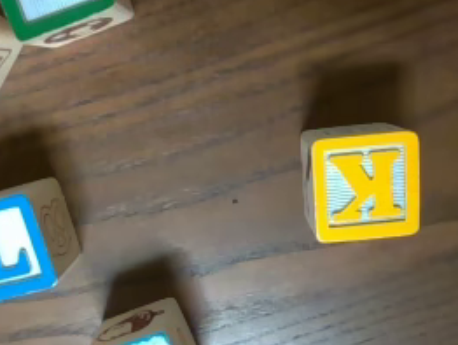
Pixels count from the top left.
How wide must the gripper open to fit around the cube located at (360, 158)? approximately 1.3 inches
